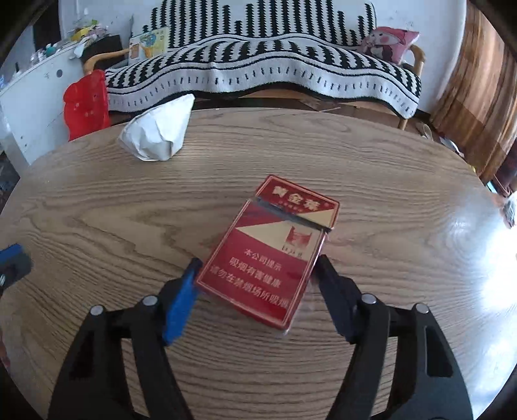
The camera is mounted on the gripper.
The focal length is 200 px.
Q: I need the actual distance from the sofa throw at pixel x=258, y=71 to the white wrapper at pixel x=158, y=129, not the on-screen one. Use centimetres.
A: 62.1cm
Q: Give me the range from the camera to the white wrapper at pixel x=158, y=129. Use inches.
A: 5.8in
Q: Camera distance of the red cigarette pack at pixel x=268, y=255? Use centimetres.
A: 10.6cm
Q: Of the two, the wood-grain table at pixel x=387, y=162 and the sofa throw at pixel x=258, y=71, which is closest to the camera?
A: The wood-grain table
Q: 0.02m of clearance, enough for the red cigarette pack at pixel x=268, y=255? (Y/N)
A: N
